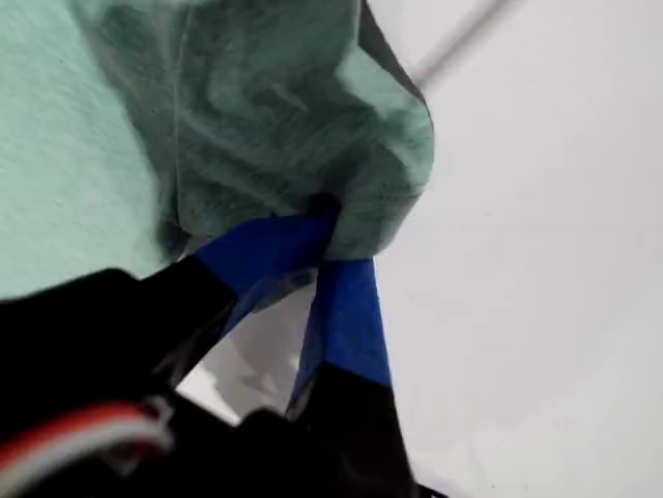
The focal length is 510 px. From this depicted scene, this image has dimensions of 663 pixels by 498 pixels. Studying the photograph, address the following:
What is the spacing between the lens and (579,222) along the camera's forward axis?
19.0cm

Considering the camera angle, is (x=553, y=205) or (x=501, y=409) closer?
(x=553, y=205)

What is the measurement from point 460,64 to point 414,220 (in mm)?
62

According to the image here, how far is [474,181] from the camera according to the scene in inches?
7.36

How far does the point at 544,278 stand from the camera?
0.685 ft

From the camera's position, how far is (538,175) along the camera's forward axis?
181 mm

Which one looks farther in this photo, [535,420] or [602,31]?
[535,420]

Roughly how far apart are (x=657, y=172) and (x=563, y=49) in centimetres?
5.6

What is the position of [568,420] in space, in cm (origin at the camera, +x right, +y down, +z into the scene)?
(12.2, 8.7, 26.2)

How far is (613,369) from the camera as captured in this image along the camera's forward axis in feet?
0.766

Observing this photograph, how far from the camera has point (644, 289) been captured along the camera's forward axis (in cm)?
20.3

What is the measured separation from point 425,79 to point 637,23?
61 mm

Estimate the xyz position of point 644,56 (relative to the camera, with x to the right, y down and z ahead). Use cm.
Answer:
(9.4, -5.7, 15.2)

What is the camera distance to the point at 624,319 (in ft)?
0.703

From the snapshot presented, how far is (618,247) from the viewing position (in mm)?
193

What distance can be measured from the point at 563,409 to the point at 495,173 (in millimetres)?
142

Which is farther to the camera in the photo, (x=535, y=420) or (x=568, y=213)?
(x=535, y=420)

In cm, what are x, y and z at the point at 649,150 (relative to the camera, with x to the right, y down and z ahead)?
(10.5, -3.2, 16.9)

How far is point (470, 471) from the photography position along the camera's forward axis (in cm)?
30.5

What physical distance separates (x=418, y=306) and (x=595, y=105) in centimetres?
10.8

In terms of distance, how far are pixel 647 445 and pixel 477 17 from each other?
0.235m
